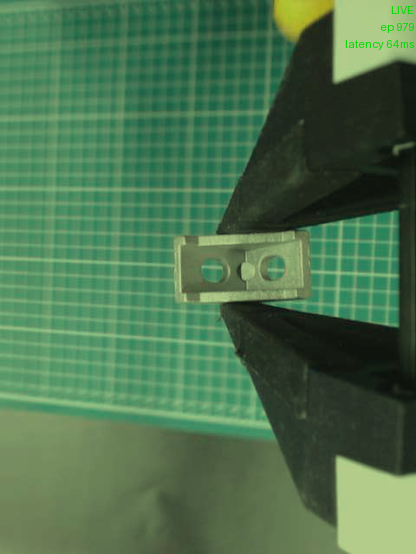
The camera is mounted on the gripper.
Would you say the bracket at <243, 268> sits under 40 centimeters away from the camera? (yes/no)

yes

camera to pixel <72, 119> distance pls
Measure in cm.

37.7 centimeters

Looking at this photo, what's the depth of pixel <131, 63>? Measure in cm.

36.7 centimeters

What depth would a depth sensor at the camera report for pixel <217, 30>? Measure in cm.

35.5 centimeters

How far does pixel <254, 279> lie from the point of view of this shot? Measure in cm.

15.8 centimeters

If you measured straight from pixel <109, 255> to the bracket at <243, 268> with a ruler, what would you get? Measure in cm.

22.9 centimeters

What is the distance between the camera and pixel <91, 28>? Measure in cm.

37.3 centimeters

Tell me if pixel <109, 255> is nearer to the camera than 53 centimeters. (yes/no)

yes

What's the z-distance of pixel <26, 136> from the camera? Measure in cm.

38.4 centimeters

